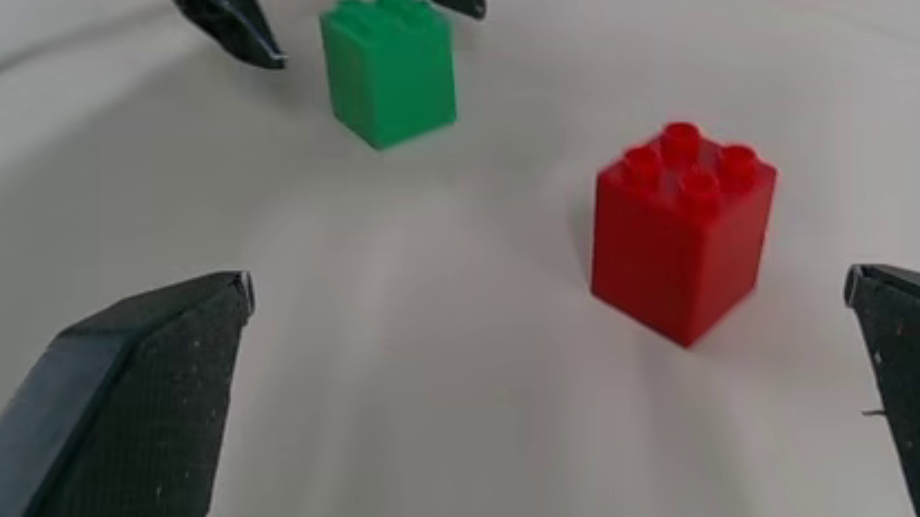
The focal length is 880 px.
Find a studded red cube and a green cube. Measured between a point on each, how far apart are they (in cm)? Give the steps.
Studded red cube: at (686, 200), depth ≈ 18.9 cm
Green cube: at (384, 45), depth ≈ 26.1 cm
Gap in the image plane ≈ 8.9 cm
Depth gap = 26.1 - 18.9 = 7.2 cm
Total distance = sqrt(gap in the image plane^2 + depth gap^2) = sqrt(8.9^2 + 7.2^2) = 11.4 cm
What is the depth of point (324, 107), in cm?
30.2
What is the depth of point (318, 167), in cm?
27.3
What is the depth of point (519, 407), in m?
0.193
